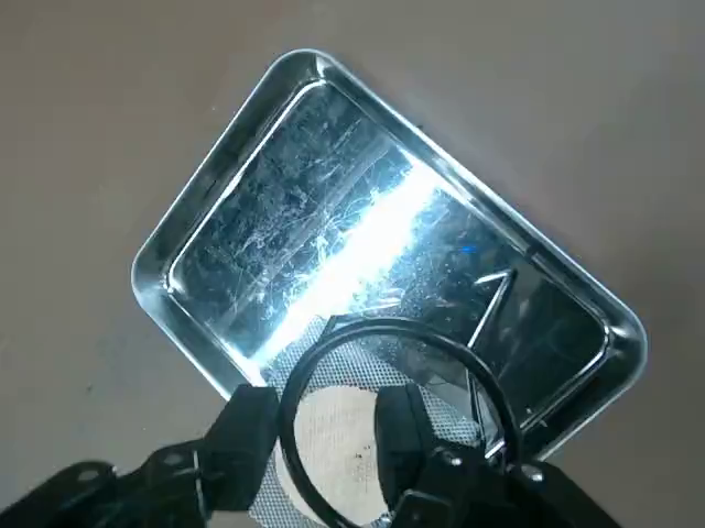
**Question:** Hey, which is nearer the camera, the spot at <307, 22> or the spot at <646, 321>?
**Answer:** the spot at <646, 321>

**Question:** Please tell me the depth of the steel tray at <219, 153> as seen from the camera.
**Answer:** 26.7 centimeters

**Question:** How far is the spot at <133, 116> to the spot at <264, 85>?
**Answer:** 11.9 centimeters

**Question:** Let me know the depth of the spot at <264, 85>.
**Answer:** 25.2 centimeters

